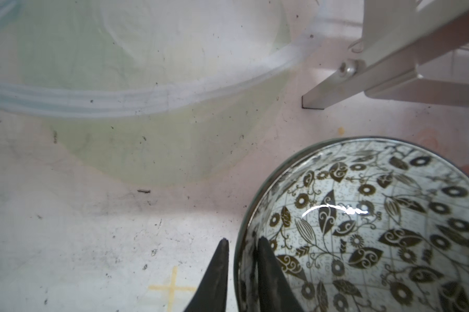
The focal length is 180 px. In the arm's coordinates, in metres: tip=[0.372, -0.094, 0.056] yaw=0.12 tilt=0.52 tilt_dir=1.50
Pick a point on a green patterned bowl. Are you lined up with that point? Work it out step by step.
Green patterned bowl: at (379, 225)
Going straight down, the gripper lands at: (242, 251)
Error right in the image: about 0.092 m
Error up in the image: about 0.004 m
Image right, in the arm's axes = (cos(yaw), sin(yaw)) = (cos(0.12), sin(0.12)) = (0.993, 0.120)
Image up, in the arm's axes = (-sin(yaw), cos(yaw)) = (-0.120, 0.993)
Move = error right * image right + error up * image up = 0.092 * (0.993, 0.120) + 0.004 * (-0.120, 0.993) = (0.091, 0.015) m
Target = tip + move = (0.372, -0.094) + (0.091, 0.015) = (0.463, -0.079) m
Distance to move = sqrt(0.091^2 + 0.015^2) = 0.092 m
Lined up (within 0.02 m)? 0.092 >= 0.02, so no
